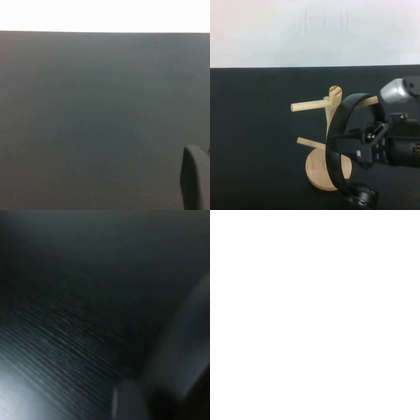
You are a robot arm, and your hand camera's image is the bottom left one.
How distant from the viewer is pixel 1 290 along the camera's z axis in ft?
2.15

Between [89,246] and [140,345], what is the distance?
0.18 m

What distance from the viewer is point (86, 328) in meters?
0.54

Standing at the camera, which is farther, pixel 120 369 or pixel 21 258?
pixel 21 258

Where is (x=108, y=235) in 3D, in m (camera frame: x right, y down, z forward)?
(0.004, -0.101, 0.598)

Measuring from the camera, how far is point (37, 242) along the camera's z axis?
66.5 cm

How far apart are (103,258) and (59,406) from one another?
0.19 m

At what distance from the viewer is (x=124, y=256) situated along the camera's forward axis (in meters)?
0.57

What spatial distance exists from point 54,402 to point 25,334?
0.371 feet

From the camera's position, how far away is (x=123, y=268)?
0.56 m

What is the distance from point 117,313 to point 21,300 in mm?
157

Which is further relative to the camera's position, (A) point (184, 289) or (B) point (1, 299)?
(B) point (1, 299)

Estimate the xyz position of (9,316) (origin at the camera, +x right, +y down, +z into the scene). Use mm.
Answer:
(-129, 2, 620)

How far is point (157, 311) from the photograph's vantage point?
503mm

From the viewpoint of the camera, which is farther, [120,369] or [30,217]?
[30,217]

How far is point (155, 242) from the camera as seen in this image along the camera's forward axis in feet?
1.81

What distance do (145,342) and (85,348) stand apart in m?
0.07

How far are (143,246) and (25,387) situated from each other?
218 millimetres

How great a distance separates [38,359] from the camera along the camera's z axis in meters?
0.56

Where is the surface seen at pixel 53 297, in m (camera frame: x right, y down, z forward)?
(-0.066, -0.023, 0.596)

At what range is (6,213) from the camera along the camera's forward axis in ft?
2.43
